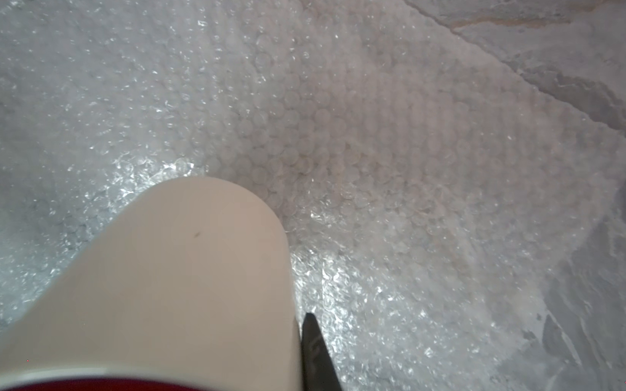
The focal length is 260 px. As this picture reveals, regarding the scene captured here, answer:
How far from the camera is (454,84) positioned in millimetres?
164

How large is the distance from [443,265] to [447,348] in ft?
0.17

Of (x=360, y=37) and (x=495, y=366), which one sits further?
(x=495, y=366)

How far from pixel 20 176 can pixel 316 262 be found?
0.710ft

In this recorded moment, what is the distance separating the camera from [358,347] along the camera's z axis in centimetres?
17.9

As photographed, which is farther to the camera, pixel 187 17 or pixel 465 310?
pixel 465 310

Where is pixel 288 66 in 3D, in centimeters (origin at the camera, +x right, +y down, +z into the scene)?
(-1.7, -7.8, 16.1)

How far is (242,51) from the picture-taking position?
0.522 feet

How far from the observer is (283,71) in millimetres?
161

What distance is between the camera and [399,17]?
0.525ft

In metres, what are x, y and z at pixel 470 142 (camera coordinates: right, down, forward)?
(0.098, -0.032, 0.168)

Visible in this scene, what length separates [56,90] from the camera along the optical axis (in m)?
0.16

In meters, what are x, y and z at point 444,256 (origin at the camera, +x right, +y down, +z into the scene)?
(0.084, 0.036, 0.174)

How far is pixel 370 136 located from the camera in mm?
166

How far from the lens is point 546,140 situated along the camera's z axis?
169mm

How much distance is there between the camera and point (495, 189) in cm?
17.1

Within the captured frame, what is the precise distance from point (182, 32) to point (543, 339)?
0.30 metres

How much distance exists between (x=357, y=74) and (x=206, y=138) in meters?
0.11

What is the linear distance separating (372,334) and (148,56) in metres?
0.23
